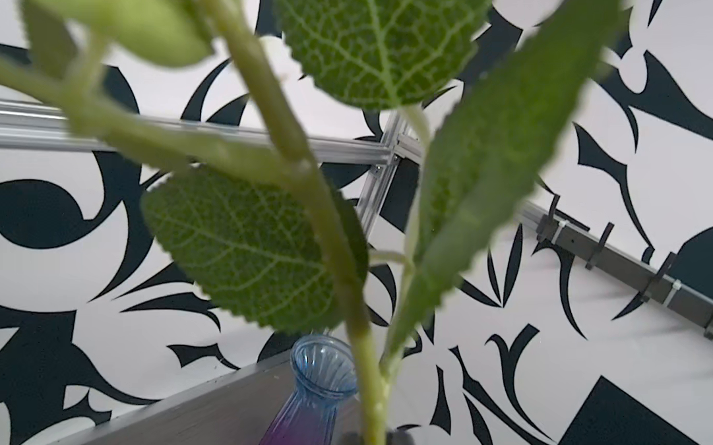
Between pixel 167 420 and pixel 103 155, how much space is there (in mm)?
391

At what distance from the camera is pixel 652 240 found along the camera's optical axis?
59.3cm

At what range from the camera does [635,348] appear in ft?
2.014

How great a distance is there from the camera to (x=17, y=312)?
0.507 m

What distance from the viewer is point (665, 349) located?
0.593m

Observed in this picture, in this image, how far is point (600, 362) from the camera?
25.36 inches

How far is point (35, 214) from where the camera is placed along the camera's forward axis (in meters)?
0.473

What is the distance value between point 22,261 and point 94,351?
167mm

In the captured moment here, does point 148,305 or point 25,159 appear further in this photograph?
point 148,305

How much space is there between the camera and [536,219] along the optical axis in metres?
0.665

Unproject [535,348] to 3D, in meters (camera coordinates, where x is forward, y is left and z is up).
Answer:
(0.704, -0.288, -0.187)

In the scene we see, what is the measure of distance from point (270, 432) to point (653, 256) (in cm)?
56.4

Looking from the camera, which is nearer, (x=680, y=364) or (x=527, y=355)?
(x=680, y=364)

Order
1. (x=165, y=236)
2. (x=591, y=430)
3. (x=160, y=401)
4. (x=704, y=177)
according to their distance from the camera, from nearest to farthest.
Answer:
1. (x=165, y=236)
2. (x=704, y=177)
3. (x=591, y=430)
4. (x=160, y=401)

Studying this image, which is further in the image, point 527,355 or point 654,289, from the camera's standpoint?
point 527,355

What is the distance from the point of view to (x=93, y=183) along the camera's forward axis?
1.644ft

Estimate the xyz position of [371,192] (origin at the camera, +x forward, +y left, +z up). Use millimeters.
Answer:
(868, -33, 58)

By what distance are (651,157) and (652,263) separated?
136 mm

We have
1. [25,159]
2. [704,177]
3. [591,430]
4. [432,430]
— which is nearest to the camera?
[25,159]

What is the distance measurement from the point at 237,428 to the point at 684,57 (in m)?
0.809

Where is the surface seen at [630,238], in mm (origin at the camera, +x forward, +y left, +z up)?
(610, -387, -20)

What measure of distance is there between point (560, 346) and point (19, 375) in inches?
28.57

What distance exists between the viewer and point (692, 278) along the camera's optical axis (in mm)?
567
